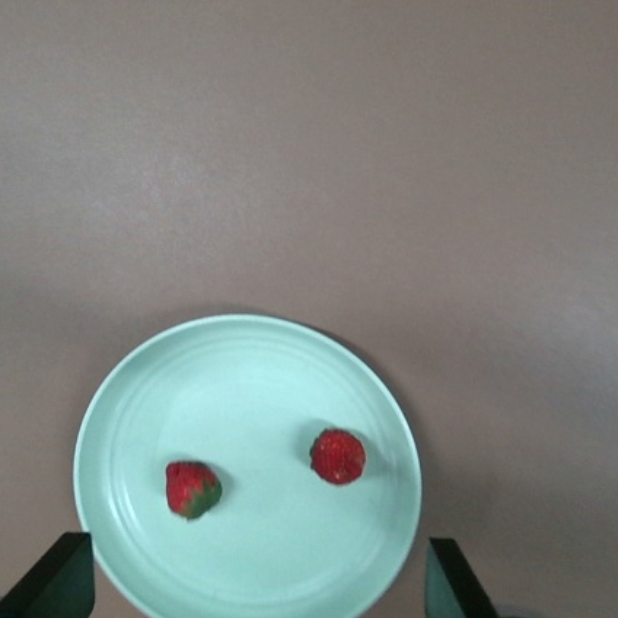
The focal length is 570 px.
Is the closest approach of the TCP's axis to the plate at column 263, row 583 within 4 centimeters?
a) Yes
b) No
b) No
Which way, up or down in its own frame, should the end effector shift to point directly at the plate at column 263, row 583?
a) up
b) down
b) down
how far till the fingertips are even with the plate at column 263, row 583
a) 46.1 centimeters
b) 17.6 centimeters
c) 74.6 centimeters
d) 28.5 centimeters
b) 17.6 centimeters
